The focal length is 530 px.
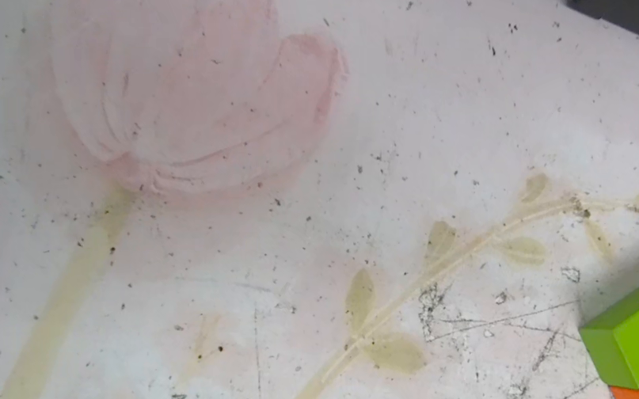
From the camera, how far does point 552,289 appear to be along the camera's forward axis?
9.53 inches

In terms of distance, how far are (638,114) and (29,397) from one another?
30.1 cm

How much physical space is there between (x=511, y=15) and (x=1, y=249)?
0.785ft

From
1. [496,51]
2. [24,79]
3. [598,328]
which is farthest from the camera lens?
[496,51]

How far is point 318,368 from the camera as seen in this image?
0.227 meters

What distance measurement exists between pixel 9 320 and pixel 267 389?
94mm

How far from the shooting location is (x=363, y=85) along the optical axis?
10.07 inches

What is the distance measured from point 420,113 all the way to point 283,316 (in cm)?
10.8

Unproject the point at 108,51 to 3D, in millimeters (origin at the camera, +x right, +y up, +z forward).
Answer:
(-79, 52, 250)

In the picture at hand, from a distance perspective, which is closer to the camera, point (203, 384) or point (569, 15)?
point (203, 384)

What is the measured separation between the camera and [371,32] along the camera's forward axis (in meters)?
0.262

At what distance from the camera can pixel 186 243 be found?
23.5 centimetres

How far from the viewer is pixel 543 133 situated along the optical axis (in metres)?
0.259

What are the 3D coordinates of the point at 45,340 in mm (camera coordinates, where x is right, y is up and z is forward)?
(-98, -51, 224)

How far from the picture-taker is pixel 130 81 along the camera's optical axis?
24.8 cm

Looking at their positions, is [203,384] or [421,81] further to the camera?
[421,81]

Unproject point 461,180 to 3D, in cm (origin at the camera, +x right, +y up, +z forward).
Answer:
(6.8, 0.8, 25.0)

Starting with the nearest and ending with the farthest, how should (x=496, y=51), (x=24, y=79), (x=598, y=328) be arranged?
(x=598, y=328) < (x=24, y=79) < (x=496, y=51)

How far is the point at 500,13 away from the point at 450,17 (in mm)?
27

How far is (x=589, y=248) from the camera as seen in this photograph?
0.813 ft

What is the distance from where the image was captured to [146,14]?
254 mm

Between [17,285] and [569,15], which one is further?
[569,15]

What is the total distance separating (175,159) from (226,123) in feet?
0.081
